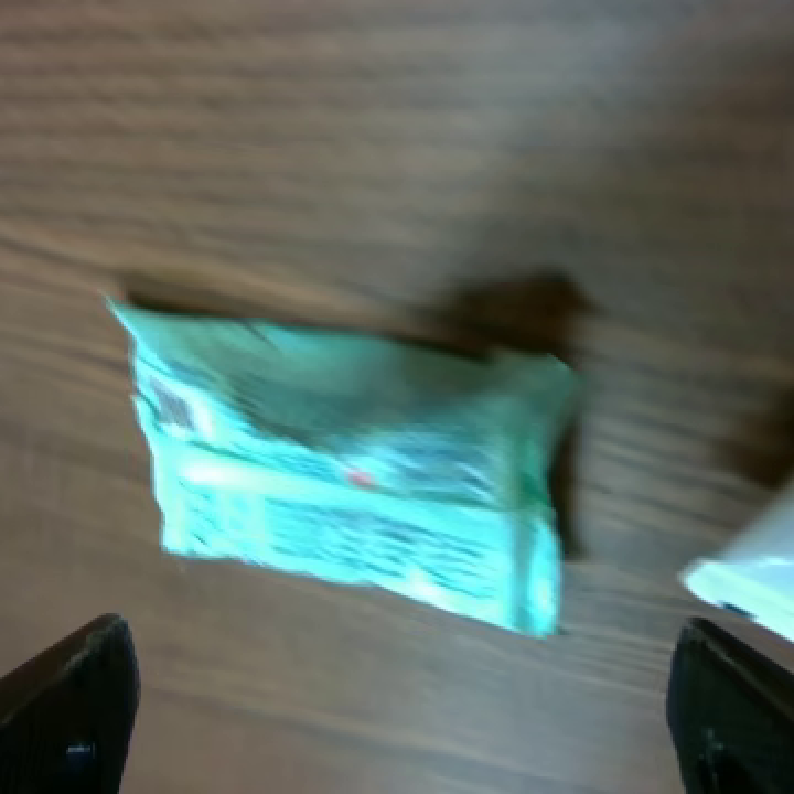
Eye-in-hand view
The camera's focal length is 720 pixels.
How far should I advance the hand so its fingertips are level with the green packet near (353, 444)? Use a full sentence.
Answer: Projected onto the approach axis, the distance from the fingertips to the green packet near (353, 444) comes to 7.3 centimeters.
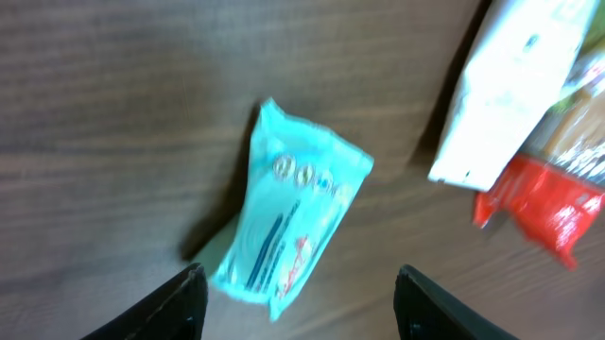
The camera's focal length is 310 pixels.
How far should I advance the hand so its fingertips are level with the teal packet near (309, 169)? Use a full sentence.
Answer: Projected onto the approach axis, the distance from the fingertips to the teal packet near (309, 169) comes to 8.2 centimeters.
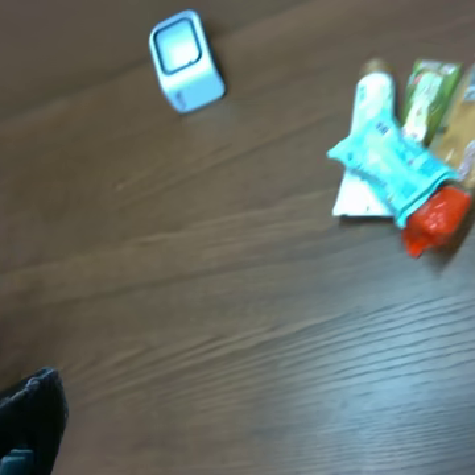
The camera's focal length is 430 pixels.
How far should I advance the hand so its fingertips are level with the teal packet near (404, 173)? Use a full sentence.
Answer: Projected onto the approach axis, the distance from the fingertips to the teal packet near (404, 173) comes to 36.8 centimeters.
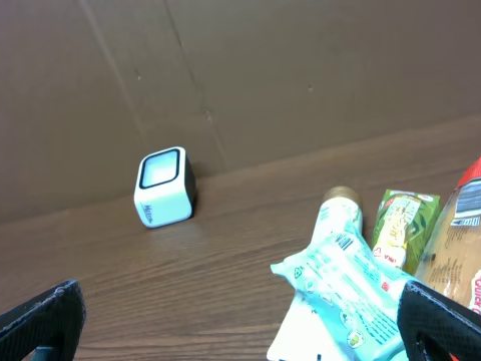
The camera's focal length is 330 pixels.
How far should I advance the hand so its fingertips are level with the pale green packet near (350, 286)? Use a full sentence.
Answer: Projected onto the approach axis, the distance from the fingertips to the pale green packet near (350, 286) comes to 11.1 centimeters.
